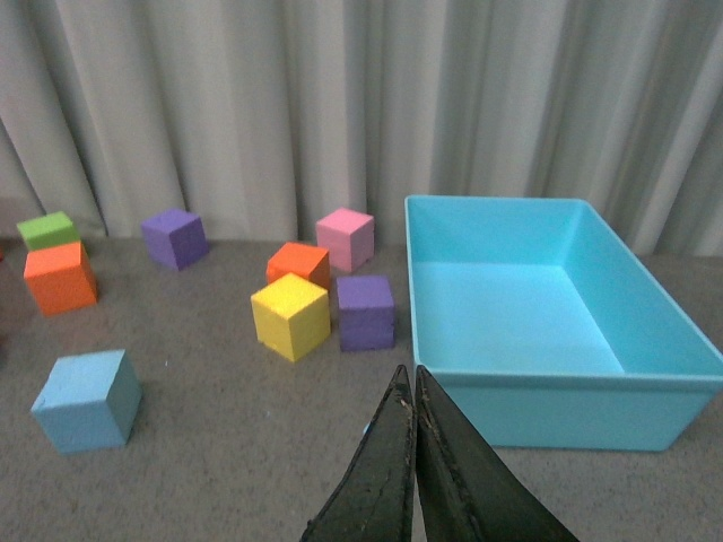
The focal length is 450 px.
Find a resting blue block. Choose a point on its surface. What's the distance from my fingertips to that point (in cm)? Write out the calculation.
Where the fingertips would meet: at (397, 377), depth ≈ 10.0 cm
Resting blue block: at (84, 409), depth ≈ 35.9 cm
Ahead = object depth - fingertip depth = 35.9 - 10.0 = 25.9 cm
Right of the fingertips ≈ -23.2 cm
Down from the fingertips ≈ 8.5 cm
Distance = √(ahead² + right² + down²) = √(25.9² + (-23.2)² + 8.5²) = 35.8 cm
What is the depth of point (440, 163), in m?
0.65
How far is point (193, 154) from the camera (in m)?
0.66
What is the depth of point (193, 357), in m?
0.49
